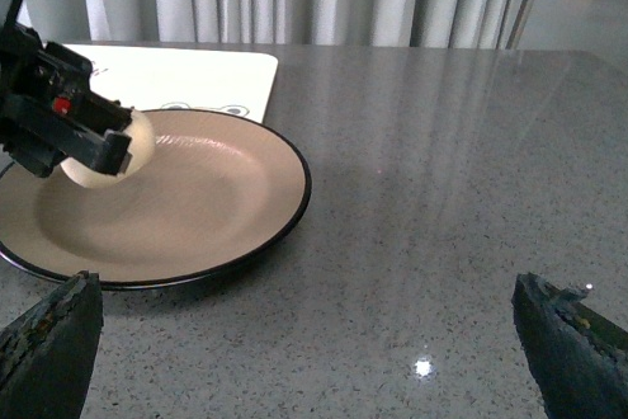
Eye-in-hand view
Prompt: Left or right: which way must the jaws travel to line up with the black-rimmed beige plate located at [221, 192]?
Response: Hmm, left.

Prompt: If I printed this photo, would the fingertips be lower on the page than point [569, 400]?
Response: No.

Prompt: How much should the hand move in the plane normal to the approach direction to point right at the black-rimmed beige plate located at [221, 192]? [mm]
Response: It's 36 millimeters left and 138 millimeters down in the gripper's frame.

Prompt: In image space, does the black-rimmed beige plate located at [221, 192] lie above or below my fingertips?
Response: In the frame, the black-rimmed beige plate located at [221, 192] is above the fingertips.

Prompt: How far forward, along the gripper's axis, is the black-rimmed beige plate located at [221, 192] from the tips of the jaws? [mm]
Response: Roughly 254 millimeters.

